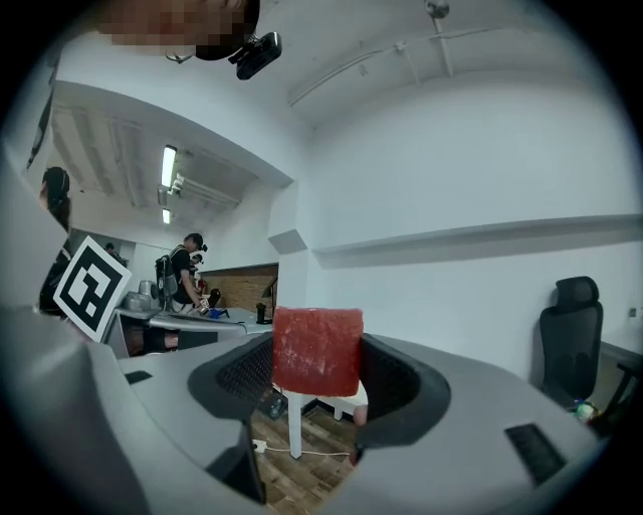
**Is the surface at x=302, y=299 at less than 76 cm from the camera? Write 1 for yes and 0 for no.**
0

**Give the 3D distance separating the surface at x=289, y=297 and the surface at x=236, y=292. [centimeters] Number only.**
163.9

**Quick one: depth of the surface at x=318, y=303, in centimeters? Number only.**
123.0

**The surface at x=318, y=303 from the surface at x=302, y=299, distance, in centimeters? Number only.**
15.1

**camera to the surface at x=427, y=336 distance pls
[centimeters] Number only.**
74.2

